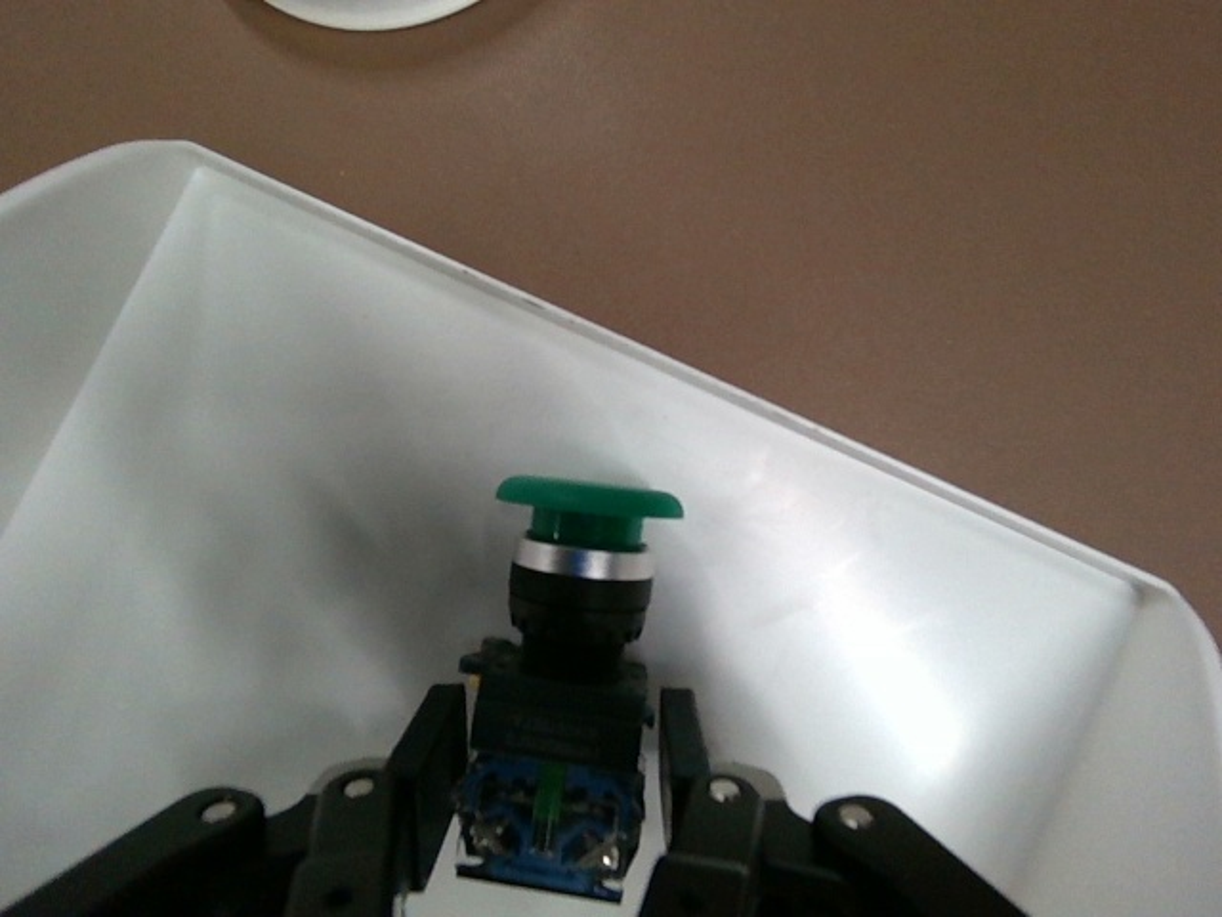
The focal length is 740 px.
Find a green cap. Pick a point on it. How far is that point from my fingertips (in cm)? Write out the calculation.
Where the fingertips would meet: at (567, 730), depth ≈ 16.4 cm
Green cap: at (579, 514), depth ≈ 15.1 cm
Forward = object depth - fingertip depth = 15.1 - 16.4 = -1.3 cm
Right of the fingertips ≈ 0.3 cm
Down from the fingertips ≈ -4.9 cm
Distance = sqrt(forward^2 + right^2 + down^2) = sqrt((-1.3)^2 + 0.3^2 + (-4.9)^2) = 5.1 cm
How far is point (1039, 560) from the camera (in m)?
0.173
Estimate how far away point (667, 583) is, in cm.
17.8
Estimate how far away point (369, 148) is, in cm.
26.4
